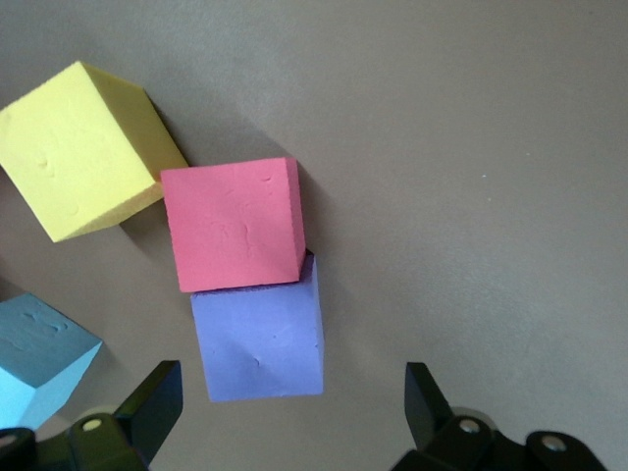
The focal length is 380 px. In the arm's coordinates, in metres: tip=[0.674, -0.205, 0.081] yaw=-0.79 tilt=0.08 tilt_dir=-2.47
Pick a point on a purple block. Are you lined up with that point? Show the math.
Purple block: pixel (261, 339)
Spot straight below the gripper: (297, 354)
Gap right in the image ≈ -0.018 m
Gap up in the image ≈ 0.008 m
Image right, in the arm's axes = (cos(yaw), sin(yaw)) = (cos(-0.79), sin(-0.79)) = (0.704, -0.710)
Image up, in the arm's axes = (-sin(yaw), cos(yaw)) = (0.710, 0.704)
Move = gap right × image right + gap up × image up = -0.018 × (0.704, -0.710) + 0.008 × (0.710, 0.704) = (-0.007, 0.018) m
New position = tip + move = (0.674, -0.205) + (-0.007, 0.018) = (0.667, -0.187) m
Length of the move = √((-0.007)² + 0.018²) = 0.019 m
Lined up (within 0.02 m)? 0.019 < 0.02, so yes
